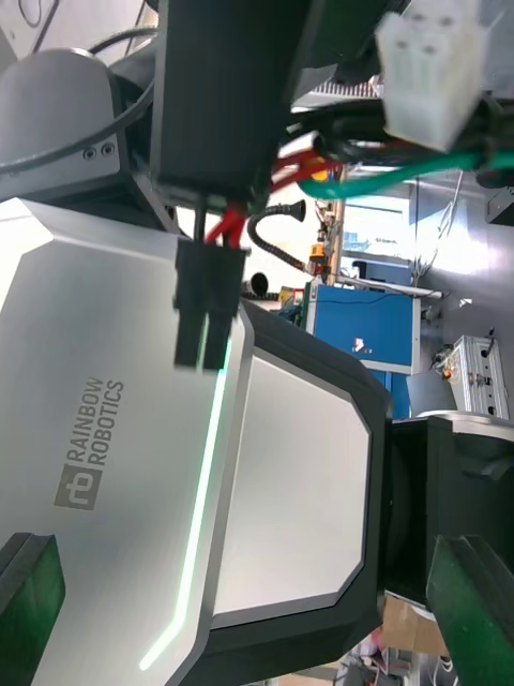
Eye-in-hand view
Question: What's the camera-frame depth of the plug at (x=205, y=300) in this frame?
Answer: 8.1 cm.

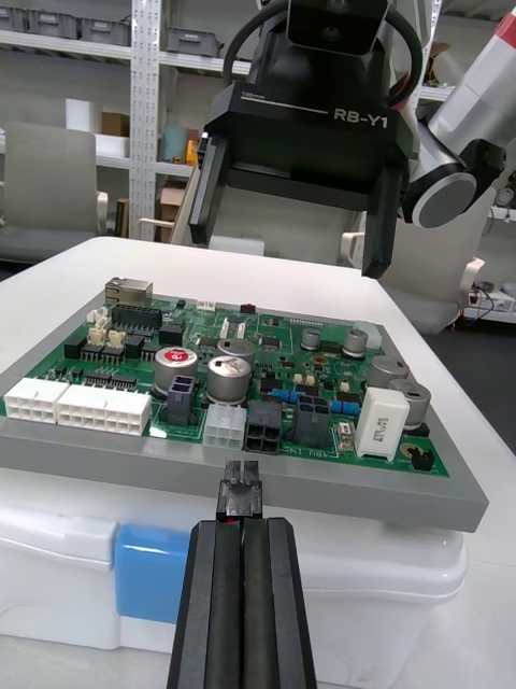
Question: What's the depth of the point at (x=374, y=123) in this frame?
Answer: 23.1 cm.

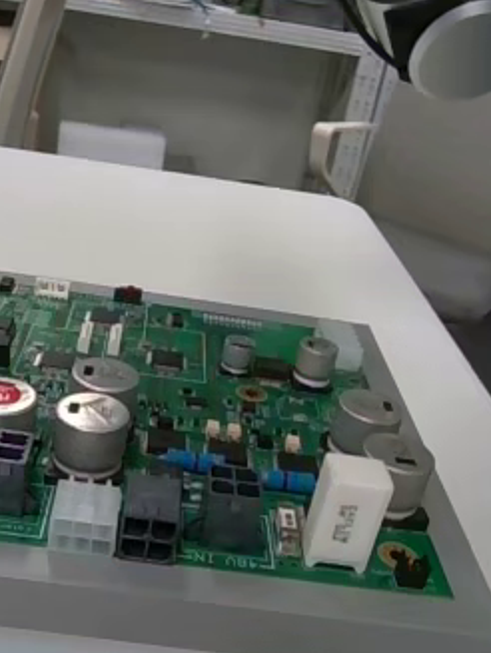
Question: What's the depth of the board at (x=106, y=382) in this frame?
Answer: 19.8 cm.

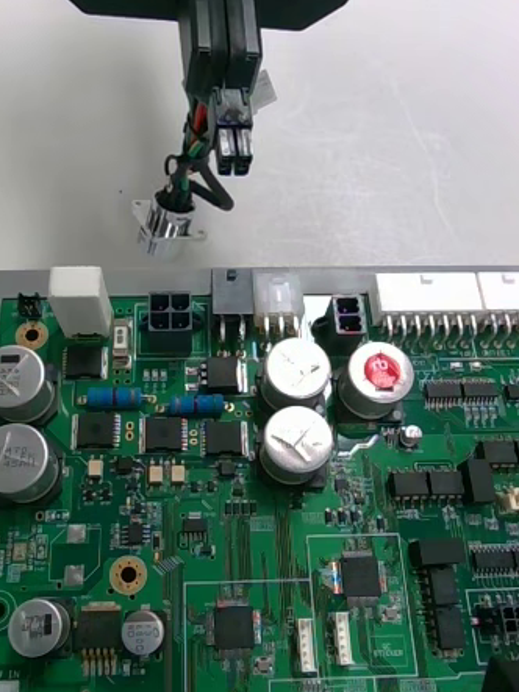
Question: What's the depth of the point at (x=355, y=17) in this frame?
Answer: 48.8 cm.

